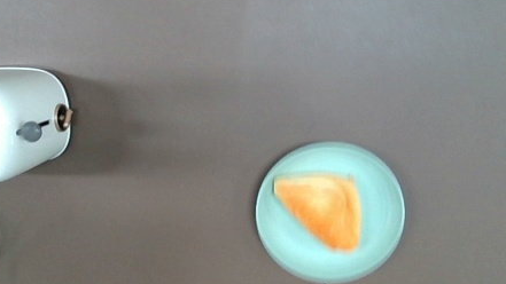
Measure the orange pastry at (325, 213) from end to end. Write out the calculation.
True span ≈ 9.6 cm
Edge pixels: (289, 213), (360, 213)
Span in pixels = 360 - 289 = 71 px
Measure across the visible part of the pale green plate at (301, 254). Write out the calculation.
True span ≈ 20.0 cm
Edge pixels: (256, 213), (404, 213)
Span in pixels = 404 - 256 = 148 px
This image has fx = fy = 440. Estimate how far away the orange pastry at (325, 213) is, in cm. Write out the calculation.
Distance = focal length × true span / span in pixels = 440 × 9.6 / 71 = 59.5 cm
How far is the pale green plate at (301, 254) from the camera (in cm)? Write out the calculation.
Distance = focal length × true span / span in pixels = 440 × 20.0 / 148 = 59.5 cm
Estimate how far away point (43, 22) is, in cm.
63.3
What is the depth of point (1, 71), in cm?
60.7
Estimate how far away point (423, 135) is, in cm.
59.0
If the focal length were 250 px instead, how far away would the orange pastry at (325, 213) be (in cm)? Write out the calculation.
Distance = focal length × true span / span in pixels = 250 × 9.6 / 71 = 33.8 cm
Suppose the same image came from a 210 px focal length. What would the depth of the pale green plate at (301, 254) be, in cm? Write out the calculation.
Distance = focal length × true span / span in pixels = 210 × 20.0 / 148 = 28.4 cm
